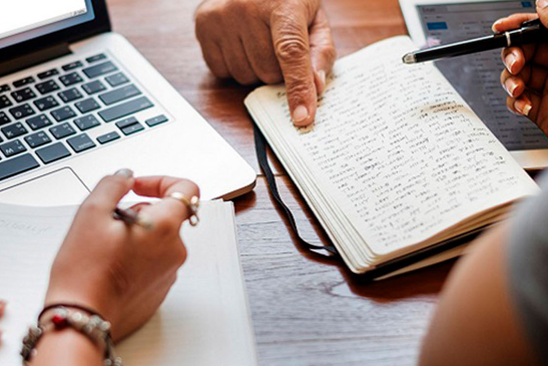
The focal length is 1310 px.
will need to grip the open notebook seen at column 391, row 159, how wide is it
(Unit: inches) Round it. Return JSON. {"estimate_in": 5}
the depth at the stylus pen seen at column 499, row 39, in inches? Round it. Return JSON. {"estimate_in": 35}
